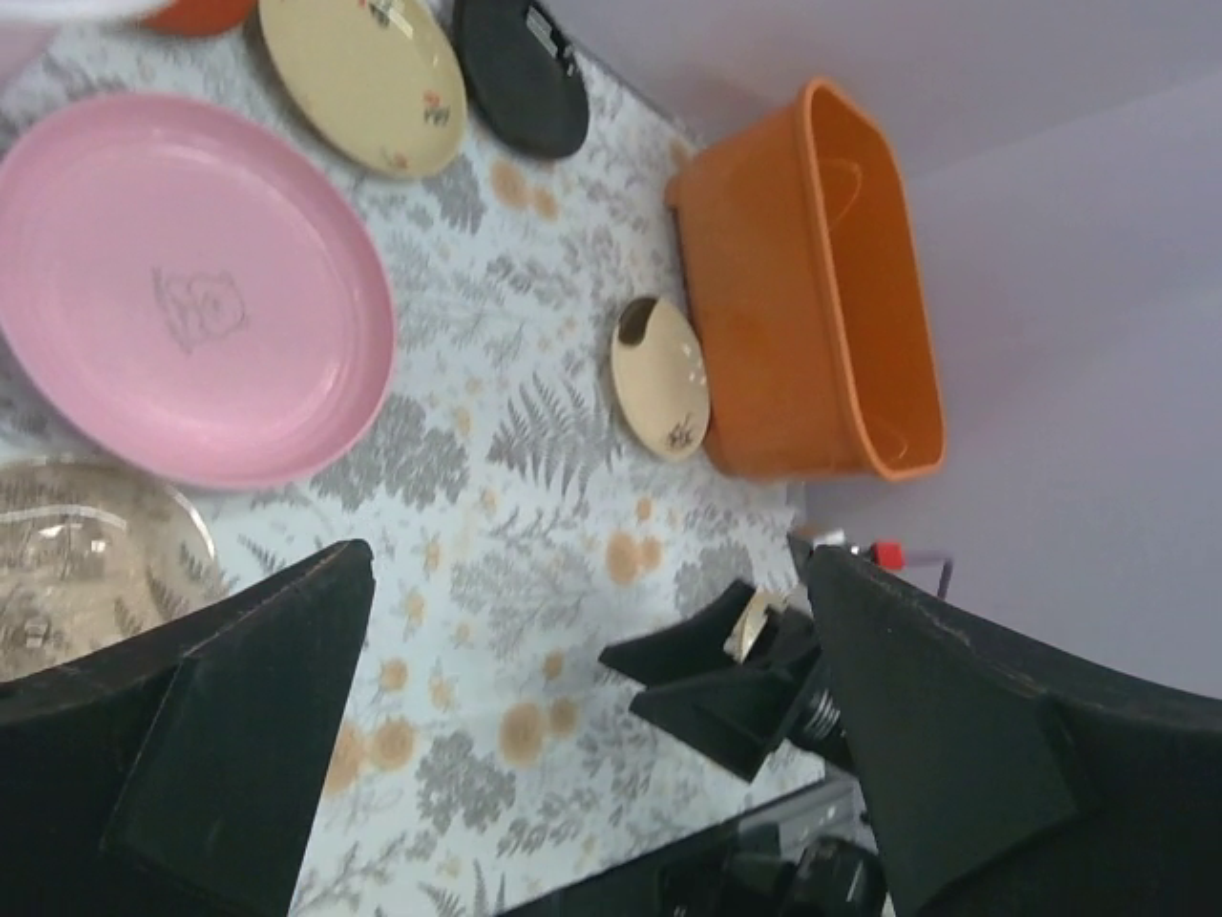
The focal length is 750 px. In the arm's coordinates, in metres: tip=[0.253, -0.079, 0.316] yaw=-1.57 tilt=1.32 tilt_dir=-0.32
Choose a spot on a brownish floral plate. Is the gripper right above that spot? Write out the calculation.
Brownish floral plate: pixel (107, 554)
Where the gripper would land: (75, 624)
Gap right in the picture ≈ 0.007 m
Gap up in the picture ≈ 0.032 m
Picture right, in the arm's axes = (cos(yaw), sin(yaw)) = (cos(-1.57), sin(-1.57)) = (0.001, -1.000)
Picture up, in the arm's axes = (-sin(yaw), cos(yaw)) = (1.000, 0.001)
Move = gap right × picture right + gap up × picture up = 0.007 × (0.001, -1.000) + 0.032 × (1.000, 0.001) = (0.032, -0.007) m
Target = tip + move = (0.253, -0.079) + (0.032, -0.007) = (0.285, -0.086) m
Distance to move = √(0.032² + (-0.007)²) = 0.033 m
Lined up (within 0.02 m)? 0.033 ≥ 0.02, so no
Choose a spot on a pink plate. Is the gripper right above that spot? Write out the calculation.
Pink plate: pixel (197, 306)
Where the gripper would land: (75, 624)
Gap right in the picture ≈ 0.025 m
Gap up in the picture ≈ 0.163 m
Picture right, in the arm's axes = (cos(yaw), sin(yaw)) = (cos(-1.57), sin(-1.57)) = (0.001, -1.000)
Picture up, in the arm's axes = (-sin(yaw), cos(yaw)) = (1.000, 0.001)
Move = gap right × picture right + gap up × picture up = 0.025 × (0.001, -1.000) + 0.163 × (1.000, 0.001) = (0.163, -0.025) m
Target = tip + move = (0.253, -0.079) + (0.163, -0.025) = (0.416, -0.104) m
Distance to move = √(0.163² + (-0.025)²) = 0.165 m
Lined up (within 0.02 m)? 0.165 ≥ 0.02, so no
